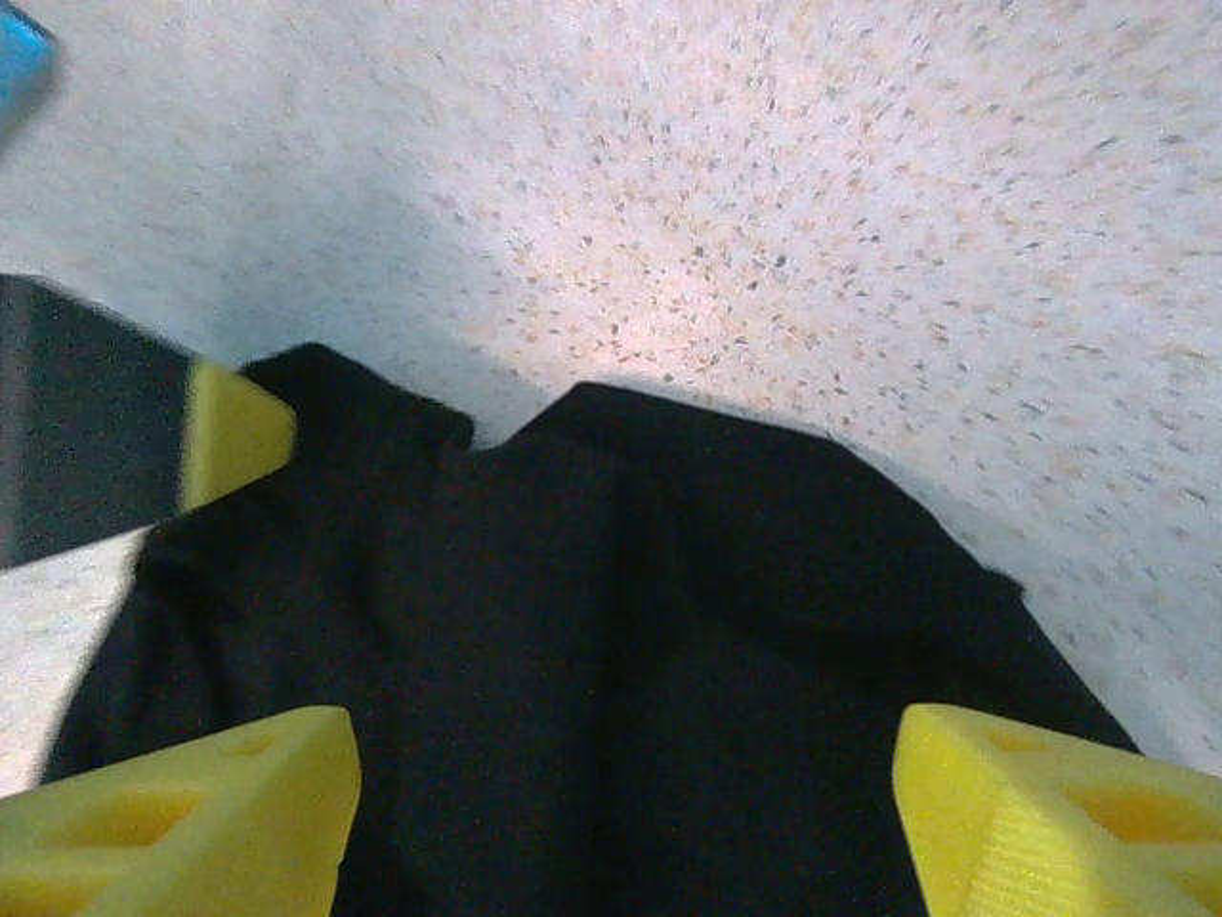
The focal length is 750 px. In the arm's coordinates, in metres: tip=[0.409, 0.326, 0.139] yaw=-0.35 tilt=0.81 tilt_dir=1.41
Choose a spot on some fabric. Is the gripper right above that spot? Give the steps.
Fabric: pixel (625, 640)
Where the gripper would land: (686, 735)
Offset right in the picture ~ -0.012 m
Offset up in the picture ~ 0.019 m
Picture right, in the arm's axes = (cos(yaw), sin(yaw)) = (cos(-0.35), sin(-0.35)) = (0.939, -0.343)
Picture up, in the arm's axes = (-sin(yaw), cos(yaw)) = (0.343, 0.939)
Move = offset right * picture right + offset up * picture up = -0.012 * (0.939, -0.343) + 0.019 * (0.343, 0.939) = (-0.005, 0.022) m
Target = tip + move = (0.409, 0.326) + (-0.005, 0.022) = (0.404, 0.348) m
Length of the move = sqrt((-0.005)**2 + 0.022**2) = 0.023 m
Lined up (within 0.02 m)? 0.023 >= 0.02, so no
